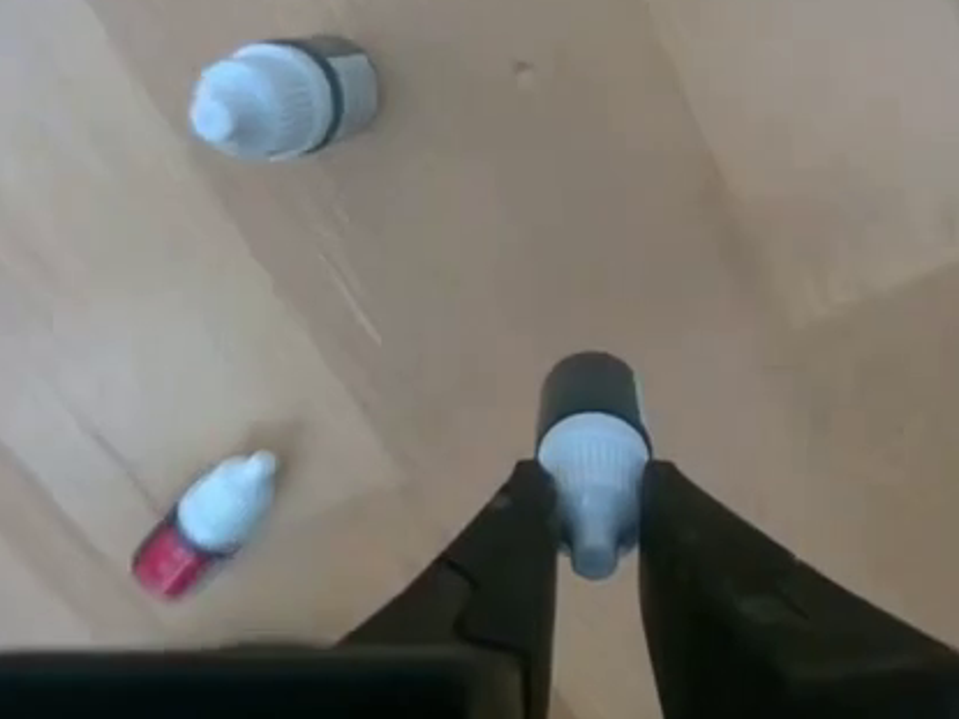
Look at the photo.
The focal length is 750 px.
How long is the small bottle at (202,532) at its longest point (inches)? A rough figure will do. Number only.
2
